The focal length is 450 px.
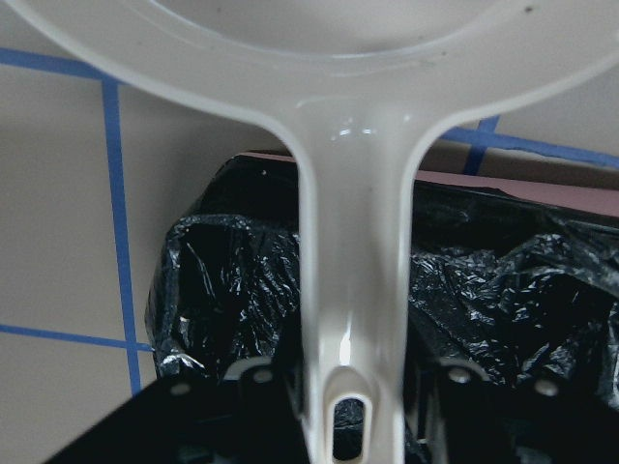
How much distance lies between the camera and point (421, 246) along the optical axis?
0.684 ft

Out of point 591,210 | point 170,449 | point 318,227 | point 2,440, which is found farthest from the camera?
point 2,440

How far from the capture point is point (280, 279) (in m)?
0.221

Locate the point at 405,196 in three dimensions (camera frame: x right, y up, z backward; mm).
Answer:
(28, 11, -139)

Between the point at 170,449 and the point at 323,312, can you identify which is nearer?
the point at 170,449

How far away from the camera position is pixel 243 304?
0.228 meters

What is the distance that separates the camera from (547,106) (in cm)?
27.8

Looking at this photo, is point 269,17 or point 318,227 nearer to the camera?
point 318,227

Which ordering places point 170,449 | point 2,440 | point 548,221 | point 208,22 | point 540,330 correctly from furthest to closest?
point 2,440, point 540,330, point 548,221, point 208,22, point 170,449

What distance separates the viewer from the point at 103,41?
13.3 cm

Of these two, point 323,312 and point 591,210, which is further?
point 591,210

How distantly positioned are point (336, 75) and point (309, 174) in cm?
4.9

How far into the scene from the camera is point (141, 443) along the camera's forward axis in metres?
0.086

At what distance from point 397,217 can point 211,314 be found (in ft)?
0.426

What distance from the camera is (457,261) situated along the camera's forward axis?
20.8cm

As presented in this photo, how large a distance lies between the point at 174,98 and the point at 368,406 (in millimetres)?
108

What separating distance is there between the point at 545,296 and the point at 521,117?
0.405ft

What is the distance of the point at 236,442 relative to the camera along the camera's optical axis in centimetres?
9.1

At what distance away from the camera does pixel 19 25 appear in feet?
0.845

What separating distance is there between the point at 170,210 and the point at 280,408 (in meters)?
0.246

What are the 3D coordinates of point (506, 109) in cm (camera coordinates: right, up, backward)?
(6.2, 3.9, -14.3)

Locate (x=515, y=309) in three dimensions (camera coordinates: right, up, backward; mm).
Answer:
(99, -39, -220)

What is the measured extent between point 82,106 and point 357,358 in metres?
0.244
